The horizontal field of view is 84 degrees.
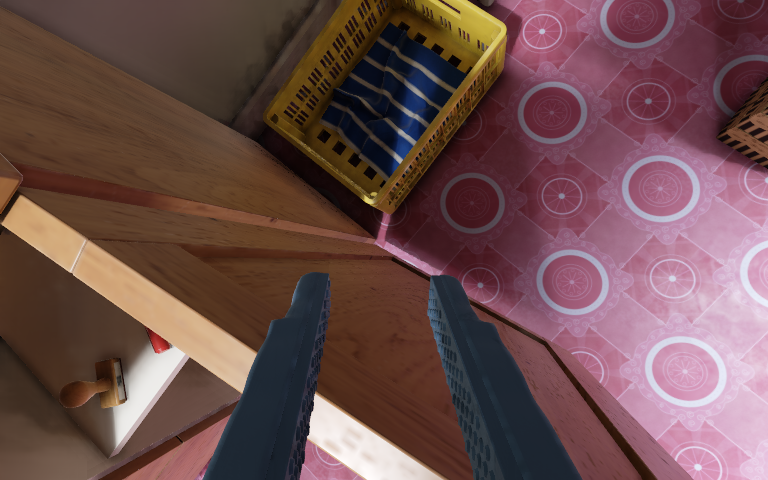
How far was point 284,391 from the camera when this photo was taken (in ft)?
0.313

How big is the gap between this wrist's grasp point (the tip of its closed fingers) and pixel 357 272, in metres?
0.332

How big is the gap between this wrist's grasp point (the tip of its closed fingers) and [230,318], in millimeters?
66

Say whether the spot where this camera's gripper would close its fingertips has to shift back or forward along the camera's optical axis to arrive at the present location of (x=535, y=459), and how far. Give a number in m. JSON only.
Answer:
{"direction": "back", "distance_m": 0.088}

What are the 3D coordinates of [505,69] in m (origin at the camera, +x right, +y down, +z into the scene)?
(0.261, -0.366, 0.911)

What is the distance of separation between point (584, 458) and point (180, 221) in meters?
0.304

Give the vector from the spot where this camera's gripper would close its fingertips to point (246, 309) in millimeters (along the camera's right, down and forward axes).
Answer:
(-63, 12, 32)

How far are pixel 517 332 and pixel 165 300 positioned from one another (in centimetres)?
65.8

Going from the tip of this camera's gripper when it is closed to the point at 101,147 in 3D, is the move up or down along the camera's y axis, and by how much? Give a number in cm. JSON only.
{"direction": "up", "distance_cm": 8.9}

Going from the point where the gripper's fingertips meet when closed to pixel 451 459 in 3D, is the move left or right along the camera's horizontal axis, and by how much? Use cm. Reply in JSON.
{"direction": "right", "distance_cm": 2.7}

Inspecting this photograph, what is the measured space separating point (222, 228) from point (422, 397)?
20.1 centimetres

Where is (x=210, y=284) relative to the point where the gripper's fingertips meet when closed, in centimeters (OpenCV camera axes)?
(-8.3, 0.1, 3.9)

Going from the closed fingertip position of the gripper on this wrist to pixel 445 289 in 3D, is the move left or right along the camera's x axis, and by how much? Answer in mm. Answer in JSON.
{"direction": "right", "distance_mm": 24}

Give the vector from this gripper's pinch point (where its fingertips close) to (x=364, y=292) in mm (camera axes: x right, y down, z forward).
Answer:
(-17, 30, 243)

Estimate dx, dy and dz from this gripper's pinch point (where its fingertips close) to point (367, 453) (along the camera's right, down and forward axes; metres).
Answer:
(-0.004, 0.056, -0.015)

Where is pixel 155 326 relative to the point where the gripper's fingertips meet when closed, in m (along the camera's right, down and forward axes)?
(-0.092, 0.015, 0.008)

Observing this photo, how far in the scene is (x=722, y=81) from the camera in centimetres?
81.8

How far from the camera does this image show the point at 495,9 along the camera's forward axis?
922 millimetres

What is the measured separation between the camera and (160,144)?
0.430 metres

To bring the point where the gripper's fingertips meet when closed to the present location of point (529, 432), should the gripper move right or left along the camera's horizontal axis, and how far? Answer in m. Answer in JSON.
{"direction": "right", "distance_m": 0.031}
